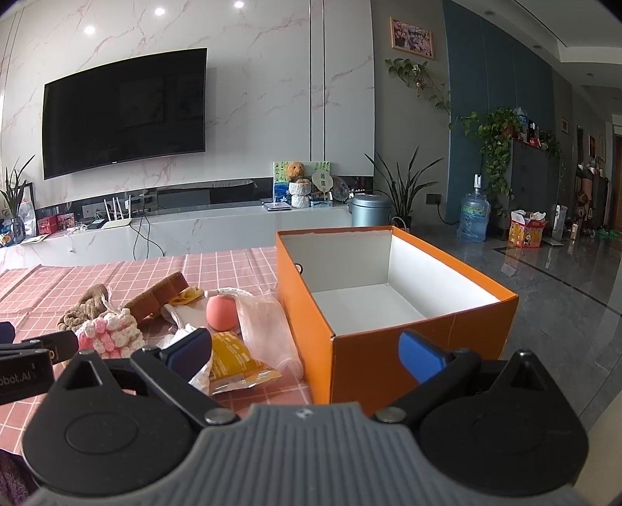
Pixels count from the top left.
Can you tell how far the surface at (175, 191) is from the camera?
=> 1.74 m
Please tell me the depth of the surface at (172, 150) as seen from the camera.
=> 1.55 m
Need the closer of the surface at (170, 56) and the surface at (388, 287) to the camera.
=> The surface at (388, 287)
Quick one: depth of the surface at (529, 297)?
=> 1.33 m
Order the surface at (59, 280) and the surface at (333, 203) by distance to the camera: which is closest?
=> The surface at (59, 280)
